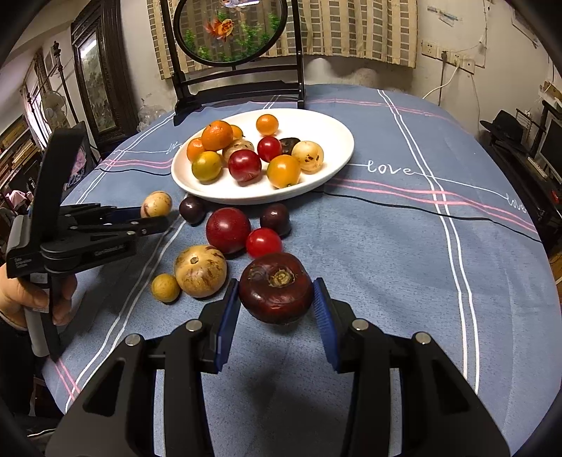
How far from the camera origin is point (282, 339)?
0.465ft

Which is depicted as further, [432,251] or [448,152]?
[448,152]

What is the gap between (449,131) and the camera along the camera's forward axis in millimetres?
323

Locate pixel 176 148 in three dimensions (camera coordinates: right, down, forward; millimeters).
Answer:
(-189, -151, 349)

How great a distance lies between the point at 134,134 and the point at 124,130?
0.10 m

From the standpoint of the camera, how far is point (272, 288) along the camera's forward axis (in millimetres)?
109

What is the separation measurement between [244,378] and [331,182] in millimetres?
220

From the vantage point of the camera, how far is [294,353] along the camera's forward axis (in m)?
0.13

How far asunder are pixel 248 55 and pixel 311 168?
16.28 inches

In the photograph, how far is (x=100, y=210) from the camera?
17.4 centimetres

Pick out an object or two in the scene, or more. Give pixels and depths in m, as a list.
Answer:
- dark maroon fruit [276,288]: 0.109 m
- small yellow fruit [164,288]: 0.156 m

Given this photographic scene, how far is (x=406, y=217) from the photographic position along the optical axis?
0.20 metres

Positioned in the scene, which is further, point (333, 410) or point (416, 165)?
point (416, 165)

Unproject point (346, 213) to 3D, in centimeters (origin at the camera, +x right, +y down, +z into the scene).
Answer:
(6.9, -1.6, 21.2)

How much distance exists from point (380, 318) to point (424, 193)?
16.7 centimetres

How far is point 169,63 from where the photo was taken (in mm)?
916

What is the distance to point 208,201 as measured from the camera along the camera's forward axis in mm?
247

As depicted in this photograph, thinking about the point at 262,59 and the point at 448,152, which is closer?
the point at 448,152
